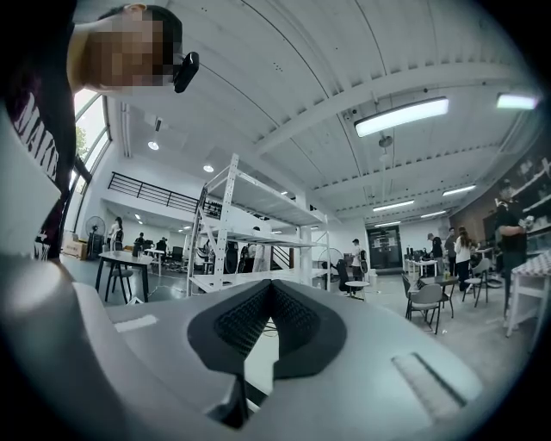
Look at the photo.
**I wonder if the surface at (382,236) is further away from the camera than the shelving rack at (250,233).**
yes

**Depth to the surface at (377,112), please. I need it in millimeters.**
1149 mm from the camera.

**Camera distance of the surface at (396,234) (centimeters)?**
It's about 388.6 cm away.

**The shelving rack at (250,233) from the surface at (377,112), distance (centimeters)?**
About 213.0 cm, straight-line.

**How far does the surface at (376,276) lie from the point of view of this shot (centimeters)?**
I'd estimate 388.0 cm.

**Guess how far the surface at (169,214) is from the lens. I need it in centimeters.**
522.3 cm, roughly.

